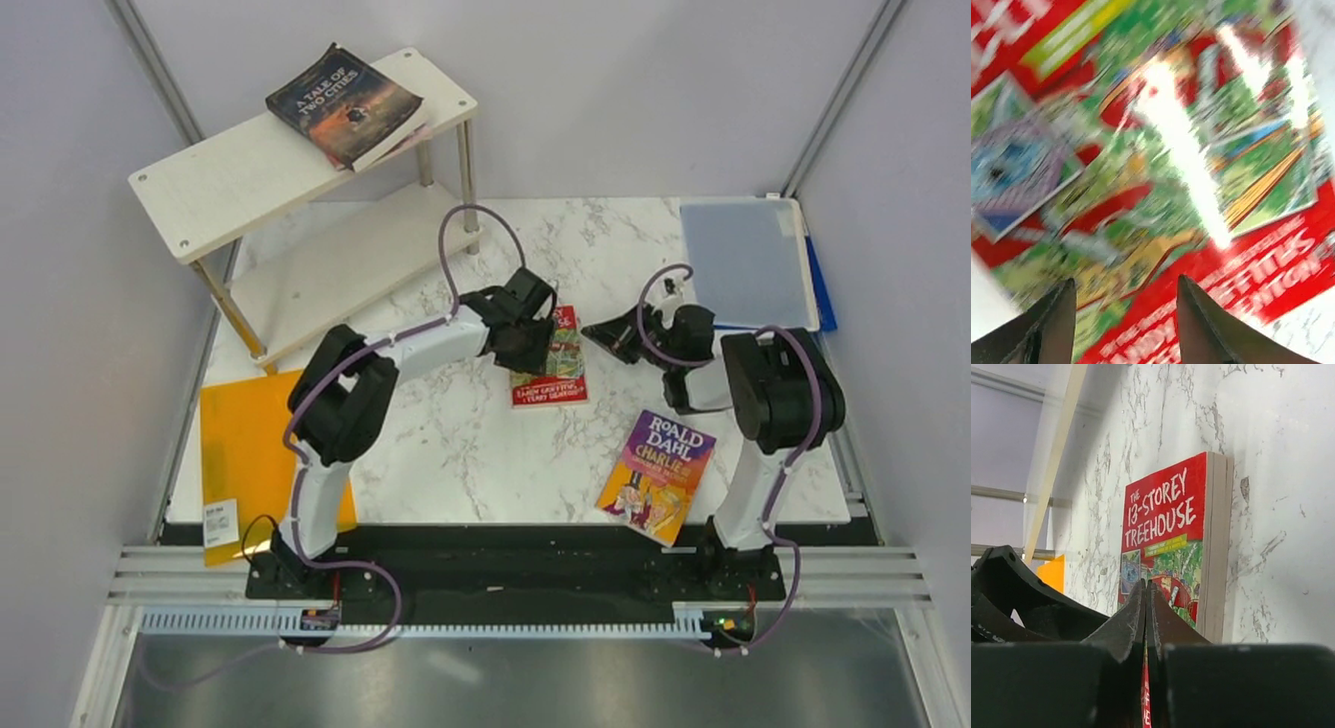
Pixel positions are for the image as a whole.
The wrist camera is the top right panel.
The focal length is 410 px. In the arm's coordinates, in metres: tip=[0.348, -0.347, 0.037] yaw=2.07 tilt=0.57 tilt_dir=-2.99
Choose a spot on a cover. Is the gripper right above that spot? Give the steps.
Cover: at (1134, 142)
Spot straight below the gripper: (1120, 279)
Error right in the image ≈ 0.004 m
Error up in the image ≈ 0.051 m
Image right, in the arm's axes = (cos(yaw), sin(yaw)) = (cos(2.07), sin(2.07)) = (-0.479, 0.878)
Image up, in the arm's axes = (-sin(yaw), cos(yaw)) = (-0.878, -0.479)
Move = error right × image right + error up × image up = 0.004 × (-0.479, 0.878) + 0.051 × (-0.878, -0.479) = (-0.047, -0.021) m
New position = tip + move = (0.348, -0.347) + (-0.047, -0.021) = (0.301, -0.368) m
Distance to move = √((-0.047)² + (-0.021)²) = 0.051 m
Lined up (within 0.02 m)? 0.051 ≥ 0.02, so no
